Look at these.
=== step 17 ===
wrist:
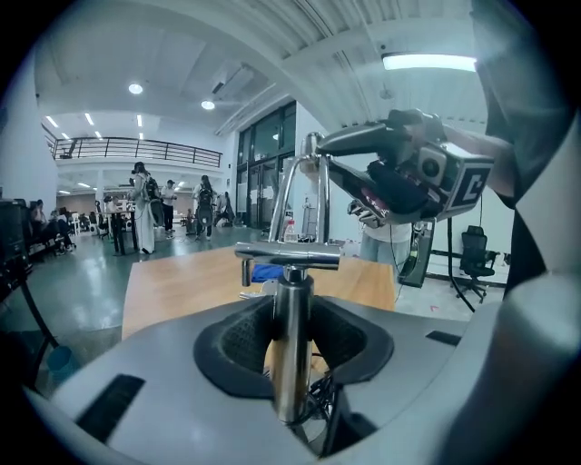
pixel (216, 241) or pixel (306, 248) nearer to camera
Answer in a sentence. In the comparison between pixel (216, 241) and pixel (306, 248), the closer to the camera is pixel (306, 248).
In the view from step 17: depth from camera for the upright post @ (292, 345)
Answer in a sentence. From the lens, the upright post @ (292, 345) is about 3.3 inches away.
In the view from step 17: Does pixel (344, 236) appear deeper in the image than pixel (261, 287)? yes
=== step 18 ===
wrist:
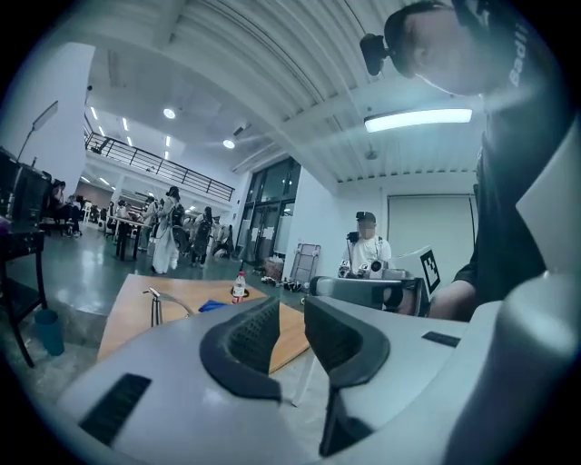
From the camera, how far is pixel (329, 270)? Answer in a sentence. From the viewpoint of this photo, pixel (329, 270) is 111.2 inches away.
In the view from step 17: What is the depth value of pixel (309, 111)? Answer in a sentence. The scene depth at pixel (309, 111) is 67.8 inches.
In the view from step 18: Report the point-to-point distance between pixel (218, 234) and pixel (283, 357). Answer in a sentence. Pixel (283, 357) lies at a distance from pixel (218, 234) of about 229.2 inches.
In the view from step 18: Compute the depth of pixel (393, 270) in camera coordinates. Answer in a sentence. The depth of pixel (393, 270) is 6.0 inches.
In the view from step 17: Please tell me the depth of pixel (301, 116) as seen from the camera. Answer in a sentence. The distance from the camera to pixel (301, 116) is 117.0 inches.
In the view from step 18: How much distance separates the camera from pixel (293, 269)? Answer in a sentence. Pixel (293, 269) appears at a camera distance of 130.4 inches.
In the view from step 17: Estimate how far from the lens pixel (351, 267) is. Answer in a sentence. The image puts pixel (351, 267) at a depth of 26.0 inches.
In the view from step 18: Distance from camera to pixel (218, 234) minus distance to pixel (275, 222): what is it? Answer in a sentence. The offset in depth of pixel (218, 234) relative to pixel (275, 222) is 35.3 inches.
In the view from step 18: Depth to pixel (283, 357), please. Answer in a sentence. Pixel (283, 357) is at a depth of 16.1 inches.
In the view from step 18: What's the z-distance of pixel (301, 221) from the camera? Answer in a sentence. The estimated depth of pixel (301, 221) from the camera is 139.2 inches.
